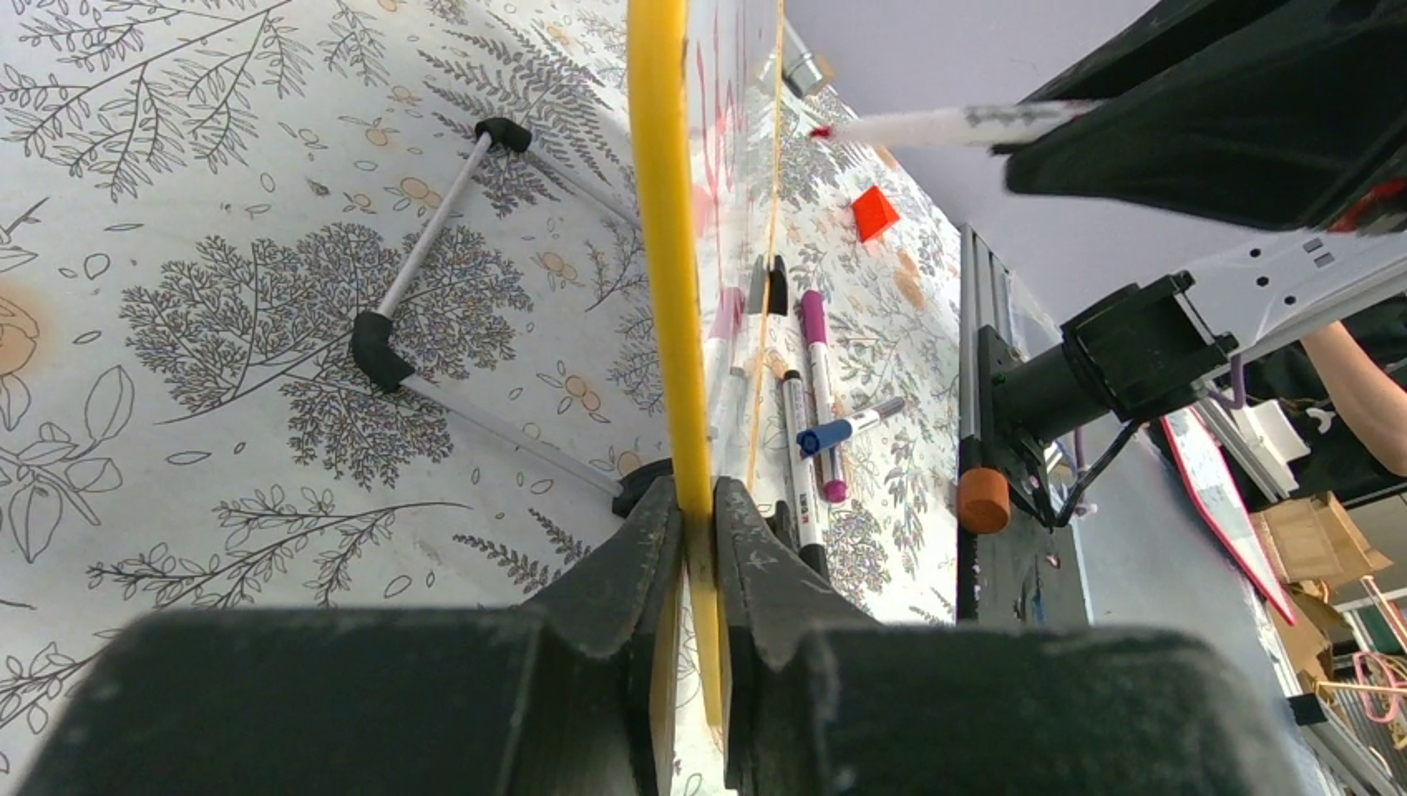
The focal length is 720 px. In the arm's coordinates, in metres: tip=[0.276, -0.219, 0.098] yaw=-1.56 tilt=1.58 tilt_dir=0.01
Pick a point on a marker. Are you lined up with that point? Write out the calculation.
Marker: at (828, 435)
Going straight down, the gripper lands at: (498, 632)
Error right in the picture ≈ 0.134 m
Error up in the picture ≈ 0.126 m
Picture right, in the arm's axes = (cos(yaw), sin(yaw)) = (cos(-1.56), sin(-1.56)) = (0.011, -1.000)
Picture up, in the arm's axes = (-sin(yaw), cos(yaw)) = (1.000, 0.011)
Move = error right · picture right + error up · picture up = 0.134 · (0.011, -1.000) + 0.126 · (1.000, 0.011) = (0.127, -0.133) m
Target = tip + move = (0.276, -0.219) + (0.127, -0.133) = (0.403, -0.352) m
Distance to move = √(0.127² + (-0.133)²) = 0.184 m
Lined up (within 0.02 m)? 0.184 ≥ 0.02, so no
